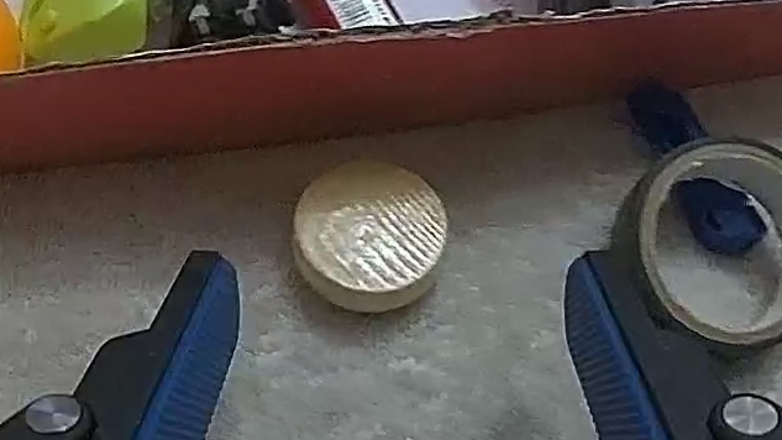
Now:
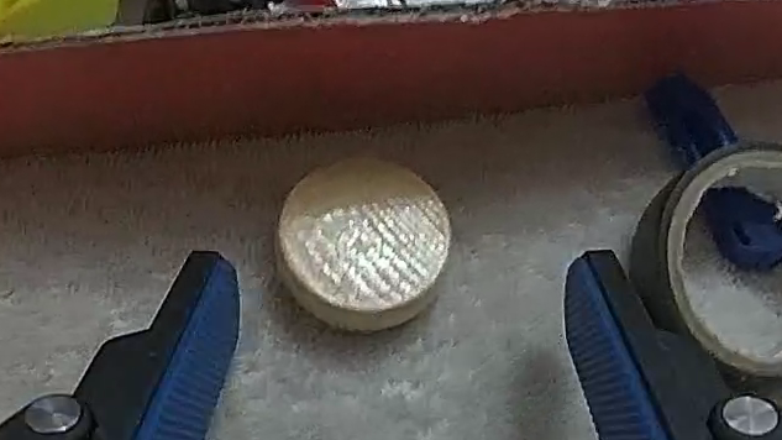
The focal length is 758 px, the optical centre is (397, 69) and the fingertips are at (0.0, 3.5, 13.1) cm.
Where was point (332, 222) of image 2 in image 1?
[342, 217]
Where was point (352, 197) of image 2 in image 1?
[358, 195]
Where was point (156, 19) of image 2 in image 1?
[180, 43]
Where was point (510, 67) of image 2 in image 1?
[497, 76]
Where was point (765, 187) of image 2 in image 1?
[732, 177]
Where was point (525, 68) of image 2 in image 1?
[511, 77]
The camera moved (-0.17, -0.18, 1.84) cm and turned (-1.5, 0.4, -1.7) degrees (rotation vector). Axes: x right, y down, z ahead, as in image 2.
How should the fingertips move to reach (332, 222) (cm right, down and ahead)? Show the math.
In image 1: (342, 217)
Lens distortion: small
Corrected for the turn = (342, 217) rotated by (1.5, -0.4, 1.7) degrees = (333, 195)
Parallax in y = 195 - 222 = -27 px
Pixels from centre = 195 - 69 = 126 px
Depth = (focal length · move down - pixels from centre · move ahead) / parallax = (758 · (-0.18) - 126 · 1.84) / (-27) = (-136.44 - 231.84) / (-27) = -368.28 / (-27) = 13.6 cm
Right of the camera = (x - centre x) · depth / focal length = (332 - 397) · 13.6 / 758 = -1.2 cm
Down from the camera = (y - centre y) · depth / focal length = (222 - 69) · 13.6 / 758 = 2.7 cm
Offset = (right, down, depth) - fingertips = (-1.2, 2.7, 13.6) - (0.0, 3.5, 13.1) = (-1.2, -0.8, 0.5) cm
Between the fingers? maybe
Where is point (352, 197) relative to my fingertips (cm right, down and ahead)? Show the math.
In image 1: (358, 195)
Lens distortion: small
Corrected for the turn = (358, 195) rotated by (1.5, -0.4, 1.7) degrees = (349, 173)
Parallax in y = 173 - 197 = -24 px
Pixels from centre = 173 - 69 = 104 px
Depth = (focal length · move down - pixels from centre · move ahead) / parallax = (758 · (-0.18) - 104 · 1.84) / (-24) = (-136.44 - 191.36) / (-24) = -327.8 / (-24) = 13.7 cm
Right of the camera = (x - centre x) · depth / focal length = (352 - 397) · 13.7 / 758 = -0.8 cm
Down from the camera = (y - centre y) · depth / focal length = (197 - 69) · 13.7 / 758 = 2.3 cm
Offset = (right, down, depth) - fingertips = (-0.8, 2.3, 13.7) - (0.0, 3.5, 13.1) = (-0.8, -1.2, 0.6) cm
Between the fingers? maybe
